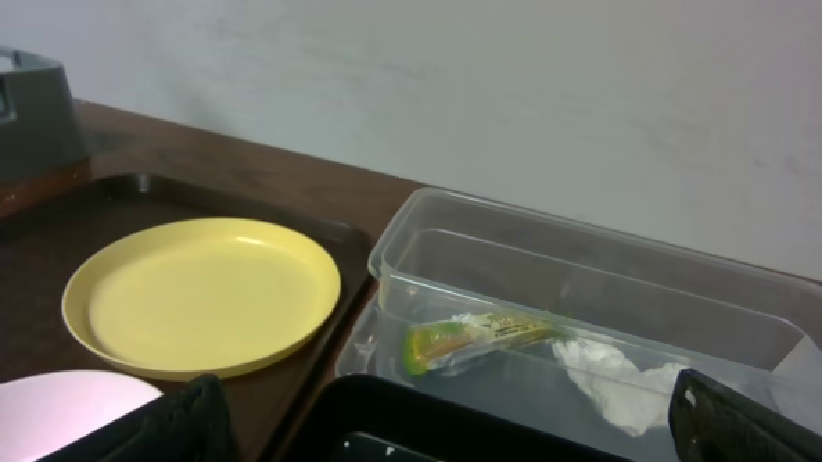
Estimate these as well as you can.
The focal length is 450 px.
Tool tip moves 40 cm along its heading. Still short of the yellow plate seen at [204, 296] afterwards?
No
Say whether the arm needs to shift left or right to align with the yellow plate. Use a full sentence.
Relative to my fingers, the yellow plate is on my left.
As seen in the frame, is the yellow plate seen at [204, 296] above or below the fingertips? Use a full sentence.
The yellow plate seen at [204, 296] appears above the fingertips in the frame.
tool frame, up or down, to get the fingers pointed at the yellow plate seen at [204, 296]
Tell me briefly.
The gripper should go down.
